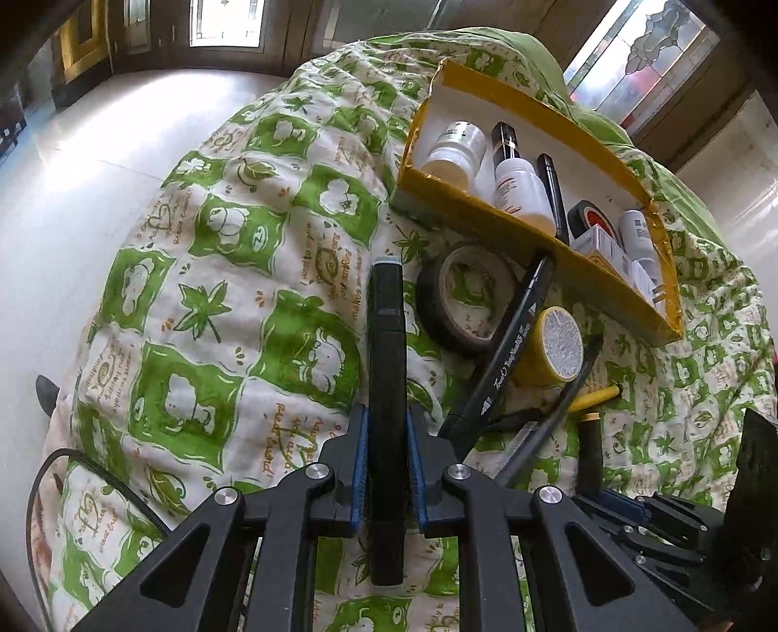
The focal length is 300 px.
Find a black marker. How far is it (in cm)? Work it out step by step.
Location: (387, 370)
Endpoints: (368, 421), (406, 421)
Size in the image = 406 - 368 = 38 px
Physical size ~ 1.4 cm
Depth = focal length * physical size / size in the image = 300 * 1.4 / 38 = 11.1 cm
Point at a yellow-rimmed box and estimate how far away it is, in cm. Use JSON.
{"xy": [511, 229], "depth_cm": 14.3}
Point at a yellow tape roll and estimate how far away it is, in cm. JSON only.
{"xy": [555, 348], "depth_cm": 13.3}
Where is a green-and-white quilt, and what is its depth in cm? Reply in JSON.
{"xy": [204, 292], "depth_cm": 10.4}
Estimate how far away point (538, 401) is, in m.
0.15
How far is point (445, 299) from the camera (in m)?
0.13
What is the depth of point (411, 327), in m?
0.14
